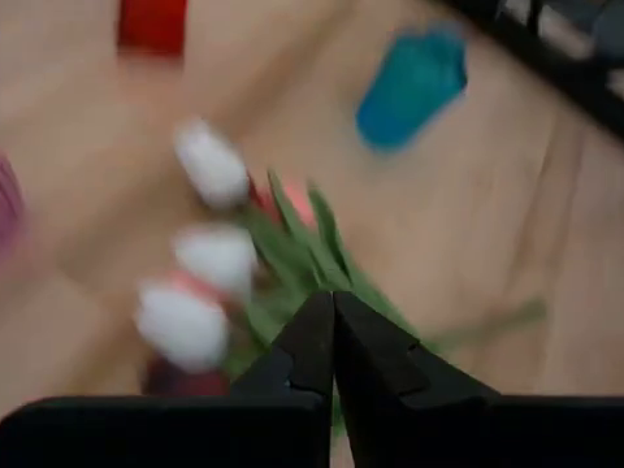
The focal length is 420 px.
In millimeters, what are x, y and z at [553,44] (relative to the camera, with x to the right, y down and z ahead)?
(298, -234, 530)

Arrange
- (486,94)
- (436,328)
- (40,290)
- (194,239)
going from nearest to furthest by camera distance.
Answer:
(40,290)
(194,239)
(436,328)
(486,94)

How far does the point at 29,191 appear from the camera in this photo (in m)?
0.24

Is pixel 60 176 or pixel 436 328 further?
pixel 436 328

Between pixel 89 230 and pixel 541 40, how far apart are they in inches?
21.58

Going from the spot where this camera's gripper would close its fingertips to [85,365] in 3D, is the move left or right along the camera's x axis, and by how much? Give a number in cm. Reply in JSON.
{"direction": "left", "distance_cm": 12.4}

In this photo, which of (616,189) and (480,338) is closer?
(480,338)

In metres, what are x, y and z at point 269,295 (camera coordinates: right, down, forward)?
(-0.027, 0.040, 0.268)

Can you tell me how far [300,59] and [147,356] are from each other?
0.28 metres

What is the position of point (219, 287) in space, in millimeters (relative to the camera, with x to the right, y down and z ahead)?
(-56, 32, 249)

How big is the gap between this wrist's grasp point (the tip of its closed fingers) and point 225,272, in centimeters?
15.1

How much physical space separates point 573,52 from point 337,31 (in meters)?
0.33

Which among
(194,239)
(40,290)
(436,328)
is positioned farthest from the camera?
(436,328)

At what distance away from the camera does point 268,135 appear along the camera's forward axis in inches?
12.83

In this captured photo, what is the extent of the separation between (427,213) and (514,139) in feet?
0.57

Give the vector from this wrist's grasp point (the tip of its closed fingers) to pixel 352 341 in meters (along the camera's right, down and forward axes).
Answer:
(0.002, 0.000, -0.031)

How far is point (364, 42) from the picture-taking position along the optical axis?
426mm

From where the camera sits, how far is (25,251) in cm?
22.3

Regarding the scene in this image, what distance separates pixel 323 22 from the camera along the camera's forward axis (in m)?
0.41

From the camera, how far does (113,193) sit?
0.26 m

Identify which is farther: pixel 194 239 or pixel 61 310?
pixel 194 239

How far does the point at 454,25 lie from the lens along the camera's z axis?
506mm

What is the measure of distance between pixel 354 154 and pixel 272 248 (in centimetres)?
12.2

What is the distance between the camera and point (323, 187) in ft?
1.07

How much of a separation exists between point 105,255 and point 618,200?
529mm

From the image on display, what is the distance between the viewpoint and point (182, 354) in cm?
21.9

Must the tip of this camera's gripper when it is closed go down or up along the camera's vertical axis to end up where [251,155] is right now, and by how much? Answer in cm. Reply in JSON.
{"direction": "up", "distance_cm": 7.8}
